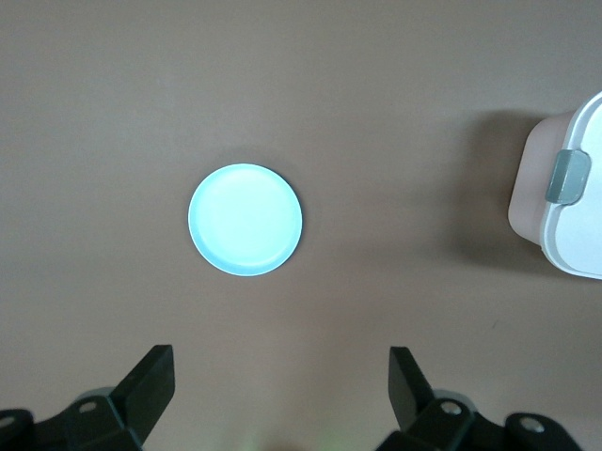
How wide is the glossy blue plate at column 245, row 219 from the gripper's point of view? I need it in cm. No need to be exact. 19 centimeters
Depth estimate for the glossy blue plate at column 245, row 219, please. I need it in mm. 609 millimeters
